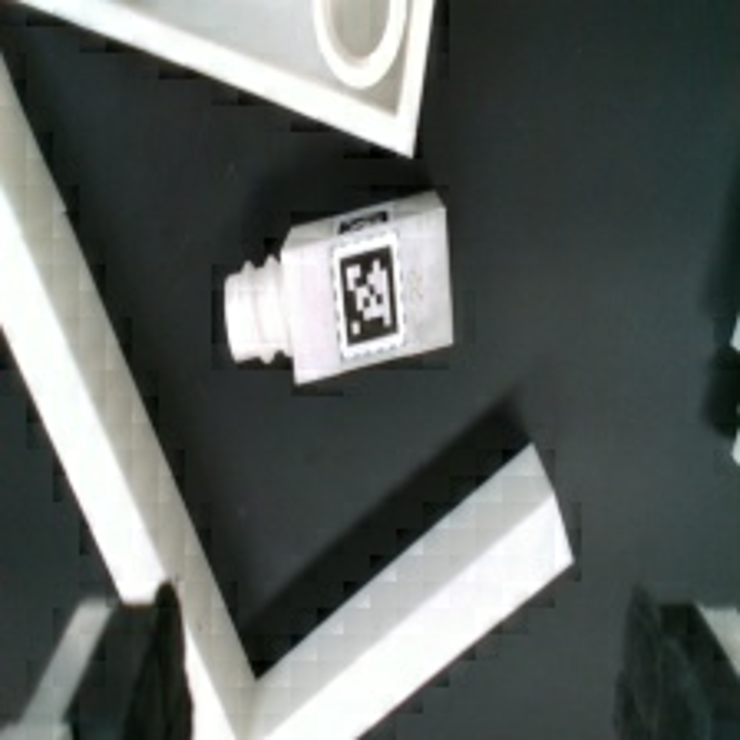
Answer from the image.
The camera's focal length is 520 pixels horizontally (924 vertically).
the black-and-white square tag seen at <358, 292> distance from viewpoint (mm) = 198
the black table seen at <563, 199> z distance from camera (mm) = 223
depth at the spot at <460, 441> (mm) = 241
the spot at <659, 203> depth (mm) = 225
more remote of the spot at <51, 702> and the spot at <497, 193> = spot at <497, 193>
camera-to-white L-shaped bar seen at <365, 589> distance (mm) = 249
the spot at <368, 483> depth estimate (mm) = 244
